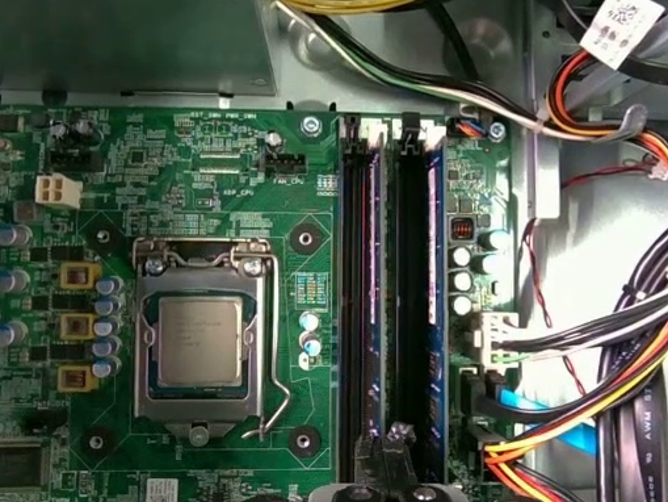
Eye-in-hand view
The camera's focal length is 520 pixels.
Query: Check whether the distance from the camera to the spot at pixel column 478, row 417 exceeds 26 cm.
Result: no
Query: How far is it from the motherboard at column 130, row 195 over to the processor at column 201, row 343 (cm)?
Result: 6.2
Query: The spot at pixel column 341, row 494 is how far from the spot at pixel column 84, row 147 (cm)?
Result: 16.0
